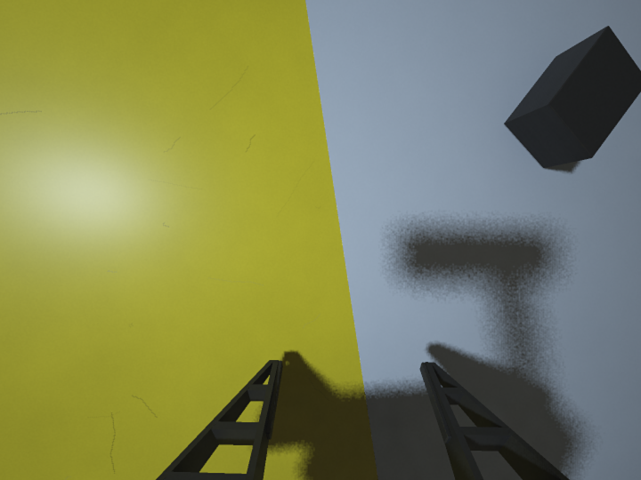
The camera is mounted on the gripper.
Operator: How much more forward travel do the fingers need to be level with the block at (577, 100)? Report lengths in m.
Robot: roughly 0.062 metres
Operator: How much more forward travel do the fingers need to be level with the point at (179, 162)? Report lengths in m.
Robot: roughly 0.038 metres
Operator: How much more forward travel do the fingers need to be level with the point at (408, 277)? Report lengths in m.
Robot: roughly 0.033 metres
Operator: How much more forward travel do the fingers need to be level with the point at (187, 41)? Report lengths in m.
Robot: roughly 0.060 metres
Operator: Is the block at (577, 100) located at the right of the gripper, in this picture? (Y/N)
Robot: Y
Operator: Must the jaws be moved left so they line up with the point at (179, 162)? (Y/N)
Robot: Y
